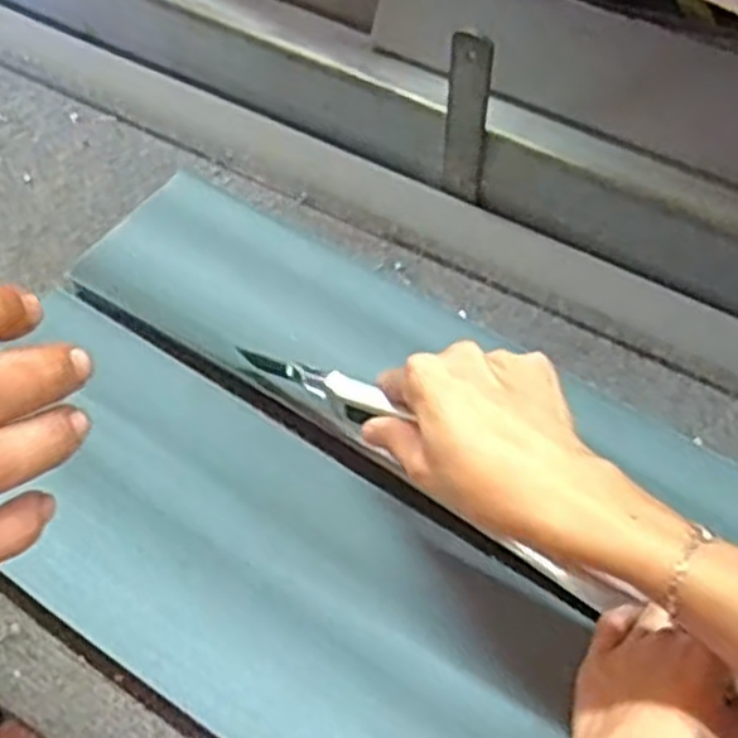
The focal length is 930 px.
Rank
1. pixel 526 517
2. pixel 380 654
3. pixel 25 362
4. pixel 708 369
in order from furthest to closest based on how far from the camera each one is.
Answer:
pixel 708 369, pixel 380 654, pixel 526 517, pixel 25 362

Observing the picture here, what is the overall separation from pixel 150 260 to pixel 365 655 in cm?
28.3

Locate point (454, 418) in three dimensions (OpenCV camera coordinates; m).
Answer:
(0.035, 0.020, 0.381)

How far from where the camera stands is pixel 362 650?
44.3cm

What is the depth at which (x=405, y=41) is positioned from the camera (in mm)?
595

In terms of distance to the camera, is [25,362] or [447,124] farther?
[447,124]

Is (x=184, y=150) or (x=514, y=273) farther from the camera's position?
(x=184, y=150)

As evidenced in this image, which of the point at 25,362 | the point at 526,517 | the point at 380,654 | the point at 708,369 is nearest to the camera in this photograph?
the point at 25,362

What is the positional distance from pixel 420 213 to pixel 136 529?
0.28 meters

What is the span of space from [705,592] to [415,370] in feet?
0.47

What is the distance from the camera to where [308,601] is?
455 mm

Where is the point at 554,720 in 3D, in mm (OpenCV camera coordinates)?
(85, 161, 424)

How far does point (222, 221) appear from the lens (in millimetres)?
607

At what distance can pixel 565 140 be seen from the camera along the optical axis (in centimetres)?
56.3

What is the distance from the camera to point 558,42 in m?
0.56

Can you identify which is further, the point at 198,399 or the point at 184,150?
the point at 184,150

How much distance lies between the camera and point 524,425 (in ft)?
1.23

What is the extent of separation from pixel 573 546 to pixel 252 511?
19.1cm

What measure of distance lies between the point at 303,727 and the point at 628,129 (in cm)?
39.4

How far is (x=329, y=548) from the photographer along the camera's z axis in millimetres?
472

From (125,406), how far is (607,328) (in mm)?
295

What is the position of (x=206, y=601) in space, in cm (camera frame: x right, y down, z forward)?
(-8.0, 11.5, 45.4)

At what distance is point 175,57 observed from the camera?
2.288 feet
